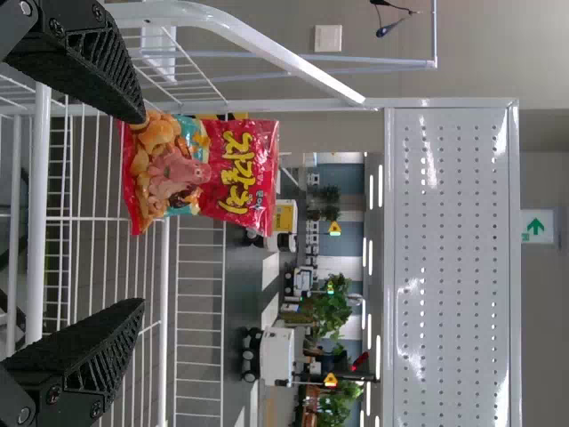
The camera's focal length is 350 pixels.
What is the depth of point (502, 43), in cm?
143.2
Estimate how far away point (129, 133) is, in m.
0.44
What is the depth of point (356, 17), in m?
1.52
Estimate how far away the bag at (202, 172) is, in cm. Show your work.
Real size ≈ 20.9 cm
Edge pixels: (122, 172), (275, 173)
Size in the image = √((275 − 122)² + (173 − 172)²) = 153 px
Distance from the camera = focal length × real size ÷ size in the image = 350 × 20.9 ÷ 153 = 47.8 cm
